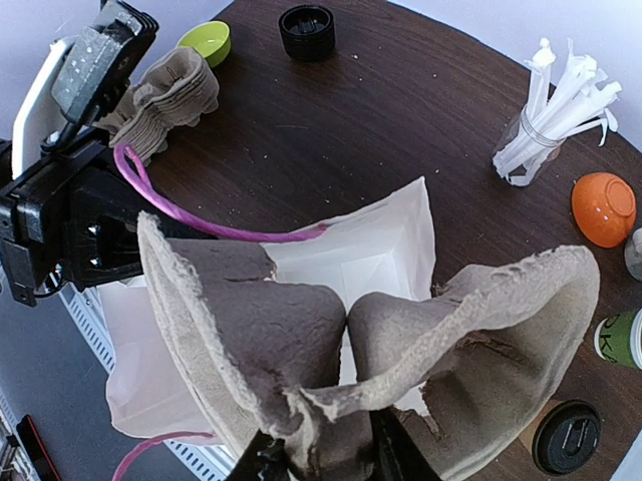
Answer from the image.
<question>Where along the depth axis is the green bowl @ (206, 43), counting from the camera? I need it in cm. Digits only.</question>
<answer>56.1</answer>
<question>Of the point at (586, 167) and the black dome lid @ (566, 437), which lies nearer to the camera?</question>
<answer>black dome lid @ (566, 437)</answer>
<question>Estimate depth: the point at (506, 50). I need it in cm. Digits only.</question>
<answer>49.0</answer>
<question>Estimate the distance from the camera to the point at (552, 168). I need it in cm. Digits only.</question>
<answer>42.9</answer>
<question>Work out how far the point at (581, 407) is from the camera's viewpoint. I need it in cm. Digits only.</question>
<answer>25.9</answer>
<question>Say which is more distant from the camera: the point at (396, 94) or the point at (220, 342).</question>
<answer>point at (396, 94)</answer>
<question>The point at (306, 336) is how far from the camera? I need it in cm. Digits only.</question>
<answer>8.8</answer>
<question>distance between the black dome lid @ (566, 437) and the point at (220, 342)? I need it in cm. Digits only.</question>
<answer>37.1</answer>
